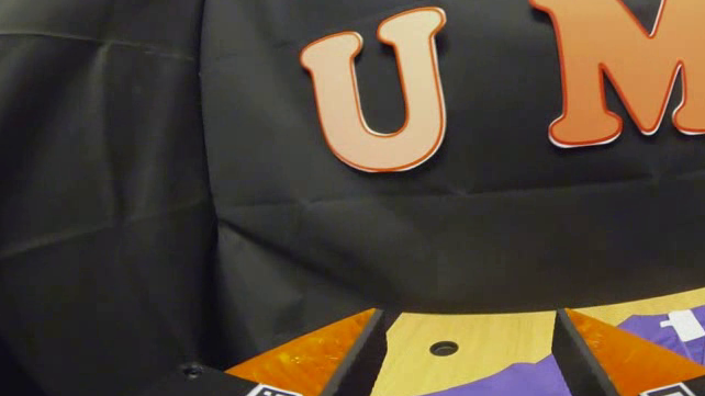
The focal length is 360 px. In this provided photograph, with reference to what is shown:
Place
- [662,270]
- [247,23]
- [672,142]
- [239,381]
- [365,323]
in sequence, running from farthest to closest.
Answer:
[247,23]
[662,270]
[672,142]
[365,323]
[239,381]

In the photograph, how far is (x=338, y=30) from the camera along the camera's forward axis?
26.11 inches

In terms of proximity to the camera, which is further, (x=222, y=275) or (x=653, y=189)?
(x=222, y=275)

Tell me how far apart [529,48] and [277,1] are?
0.616m

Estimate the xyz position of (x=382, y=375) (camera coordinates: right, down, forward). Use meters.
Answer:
(0.028, 0.373, 0.579)

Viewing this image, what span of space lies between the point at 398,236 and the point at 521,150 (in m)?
0.332

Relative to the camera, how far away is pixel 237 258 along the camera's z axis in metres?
0.930

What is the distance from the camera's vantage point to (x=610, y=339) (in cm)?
9.6

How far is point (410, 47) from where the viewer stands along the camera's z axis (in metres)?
0.588

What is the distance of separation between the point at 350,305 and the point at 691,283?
81.9 centimetres

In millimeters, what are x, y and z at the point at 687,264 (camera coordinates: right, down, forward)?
(660, 189, 465)

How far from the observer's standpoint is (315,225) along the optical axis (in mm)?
810

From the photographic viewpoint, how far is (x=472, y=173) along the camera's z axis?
618mm

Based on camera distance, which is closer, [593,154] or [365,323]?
[365,323]

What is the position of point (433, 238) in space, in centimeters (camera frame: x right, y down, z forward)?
(16.5, 9.7, 71.6)

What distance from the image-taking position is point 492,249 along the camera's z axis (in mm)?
665

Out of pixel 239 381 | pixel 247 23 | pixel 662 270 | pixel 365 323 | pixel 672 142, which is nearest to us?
pixel 239 381

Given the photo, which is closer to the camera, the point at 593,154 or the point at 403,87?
the point at 593,154

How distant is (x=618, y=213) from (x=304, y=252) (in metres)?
0.704

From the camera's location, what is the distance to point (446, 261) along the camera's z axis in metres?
0.725

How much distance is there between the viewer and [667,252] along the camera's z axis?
19.08 inches

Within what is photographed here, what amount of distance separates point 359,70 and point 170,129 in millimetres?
487

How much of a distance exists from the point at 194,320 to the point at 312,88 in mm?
700
